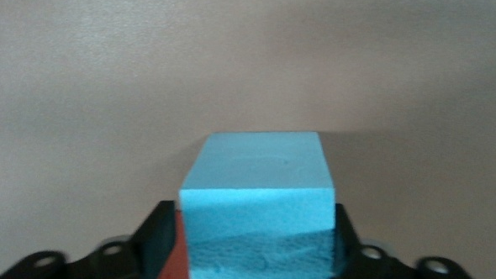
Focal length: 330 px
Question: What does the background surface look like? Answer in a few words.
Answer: Plain, smooth greyish-brown surface

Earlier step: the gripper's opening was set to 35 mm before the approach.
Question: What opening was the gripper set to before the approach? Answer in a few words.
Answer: 35 mm

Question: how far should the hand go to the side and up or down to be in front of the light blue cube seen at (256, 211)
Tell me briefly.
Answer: 0.005 m to the right and 0.024 m up, then it's aligned.

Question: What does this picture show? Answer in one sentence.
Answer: A light blue block sits between the black jaws of a gripper, with a bit of something red beside it, above a plain greyish-brown surface.

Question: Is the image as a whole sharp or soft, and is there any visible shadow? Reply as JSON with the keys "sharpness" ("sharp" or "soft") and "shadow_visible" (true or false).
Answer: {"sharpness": "soft", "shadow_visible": true}

